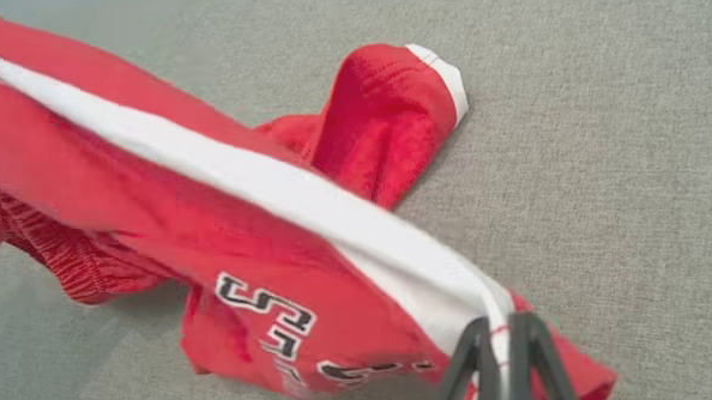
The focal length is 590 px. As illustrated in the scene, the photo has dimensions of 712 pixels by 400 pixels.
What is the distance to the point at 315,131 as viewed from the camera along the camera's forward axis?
29.8cm

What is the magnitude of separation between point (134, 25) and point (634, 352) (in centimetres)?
51.4

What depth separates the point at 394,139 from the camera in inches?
11.36

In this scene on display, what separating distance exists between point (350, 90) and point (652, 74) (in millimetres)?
138

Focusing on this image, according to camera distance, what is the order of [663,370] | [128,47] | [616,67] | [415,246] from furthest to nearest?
[128,47] > [616,67] > [663,370] > [415,246]

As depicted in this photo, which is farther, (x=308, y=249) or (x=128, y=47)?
(x=128, y=47)

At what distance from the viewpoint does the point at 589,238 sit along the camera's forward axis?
9.02 inches

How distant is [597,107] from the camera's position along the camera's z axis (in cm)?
26.3

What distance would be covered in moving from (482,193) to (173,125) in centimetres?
13.9

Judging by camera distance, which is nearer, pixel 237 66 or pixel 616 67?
pixel 616 67

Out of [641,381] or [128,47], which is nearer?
[641,381]

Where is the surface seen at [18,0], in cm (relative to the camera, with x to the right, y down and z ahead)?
(-53.4, -31.6, 111.7)

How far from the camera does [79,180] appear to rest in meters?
0.207

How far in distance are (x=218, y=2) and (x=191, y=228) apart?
368 mm

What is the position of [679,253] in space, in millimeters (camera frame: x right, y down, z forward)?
(122, 19, 207)

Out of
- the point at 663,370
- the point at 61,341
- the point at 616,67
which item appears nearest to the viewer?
the point at 663,370

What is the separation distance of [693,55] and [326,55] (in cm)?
21.7

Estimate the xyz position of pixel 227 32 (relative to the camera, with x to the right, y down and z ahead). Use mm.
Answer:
(-90, -119, 476)

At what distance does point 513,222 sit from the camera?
9.92 inches

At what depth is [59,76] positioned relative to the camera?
0.673ft

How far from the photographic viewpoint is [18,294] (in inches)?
16.97

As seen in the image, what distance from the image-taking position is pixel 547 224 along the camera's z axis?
24.3 centimetres

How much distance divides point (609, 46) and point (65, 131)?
229 mm
